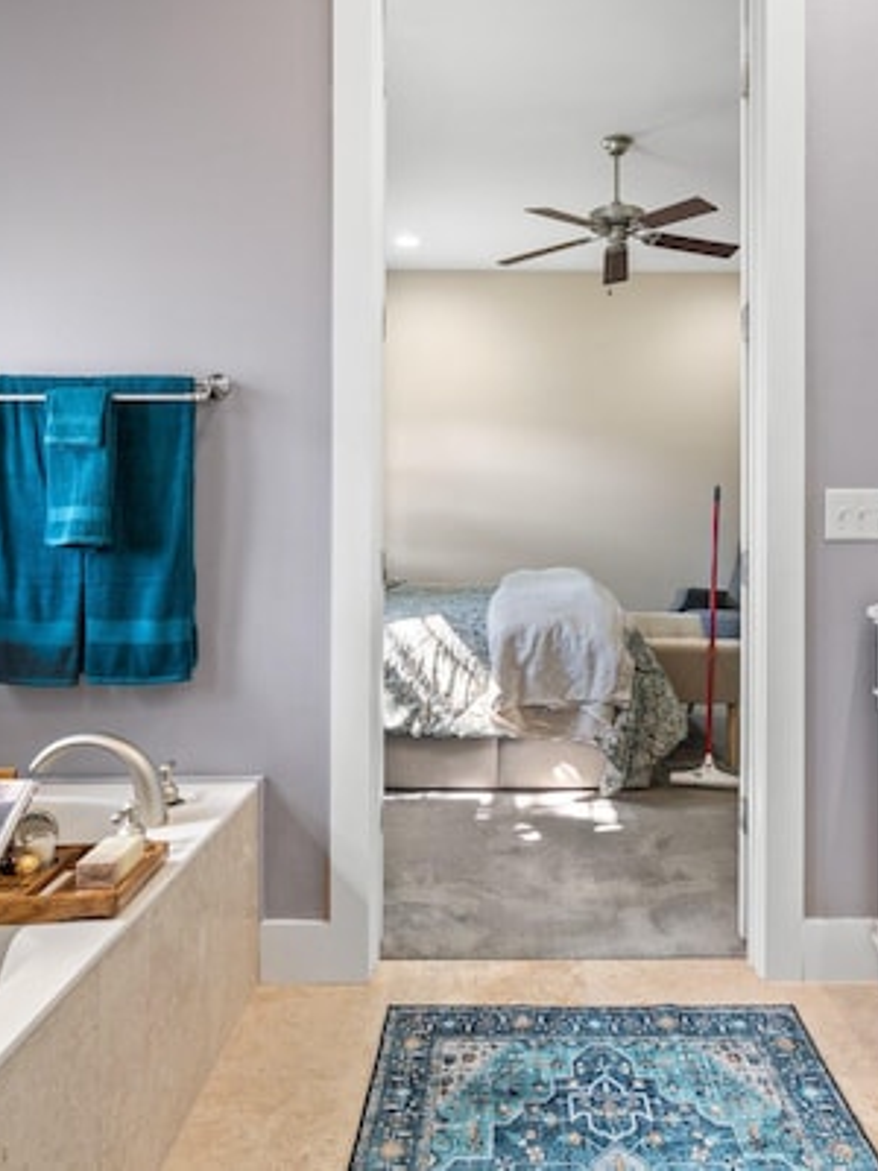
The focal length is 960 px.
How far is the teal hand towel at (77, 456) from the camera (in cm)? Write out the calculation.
Edge pixels: (77, 385), (79, 548)
Real size: about 35.8 cm
Size in the image = sqrt((79 - 77)^2 + (548 - 385)^2) = 163 px
Depth = focal length * real size / size in the image = 960 * 35.8 / 163 = 210.8 cm
